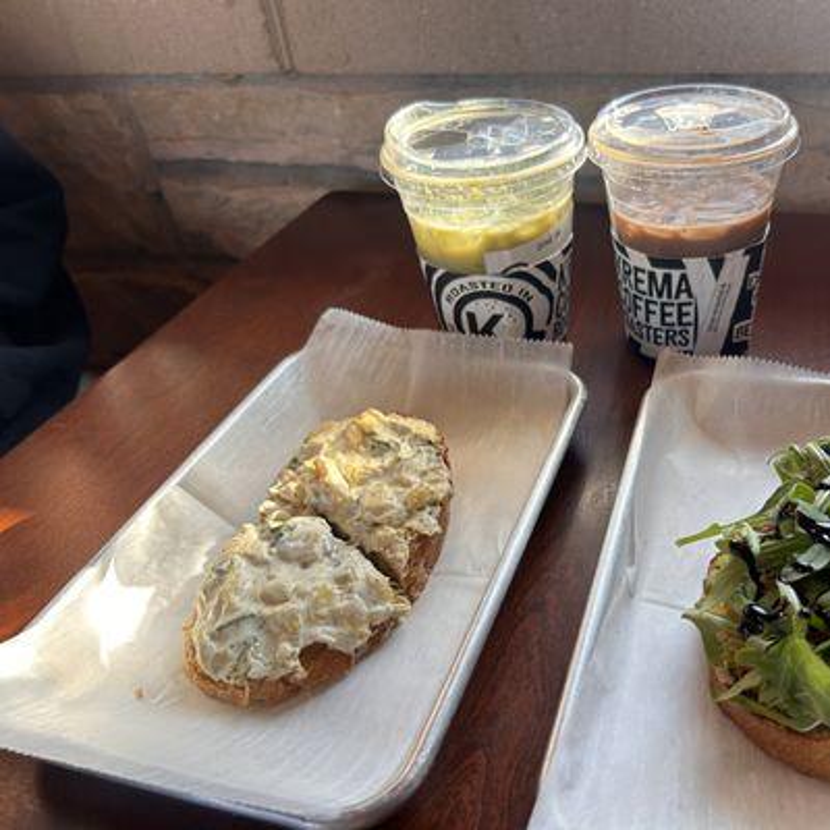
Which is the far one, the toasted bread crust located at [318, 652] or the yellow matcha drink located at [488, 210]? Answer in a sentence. Out of the toasted bread crust located at [318, 652] and the yellow matcha drink located at [488, 210], the one further from the camera is the yellow matcha drink.
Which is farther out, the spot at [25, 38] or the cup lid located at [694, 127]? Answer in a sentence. Checking the spot at [25, 38] against the cup lid located at [694, 127], the farther from the camera turns out to be the spot at [25, 38].
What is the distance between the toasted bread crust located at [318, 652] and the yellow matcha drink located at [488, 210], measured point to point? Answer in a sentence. Taking depth into account, the toasted bread crust located at [318, 652] and the yellow matcha drink located at [488, 210] are 0.231m apart.
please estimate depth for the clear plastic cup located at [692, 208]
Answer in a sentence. By my estimate, the clear plastic cup located at [692, 208] is 0.615m from the camera.
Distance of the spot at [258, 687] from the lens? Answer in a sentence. Looking through the camera, the spot at [258, 687] is about 0.521m away.
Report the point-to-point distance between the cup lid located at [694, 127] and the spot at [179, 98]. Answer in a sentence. Measured point to point, the cup lid located at [694, 127] and the spot at [179, 98] are 0.403m apart.
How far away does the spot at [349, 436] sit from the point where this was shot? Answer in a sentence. The estimated depth of the spot at [349, 436] from the camera is 0.619m.
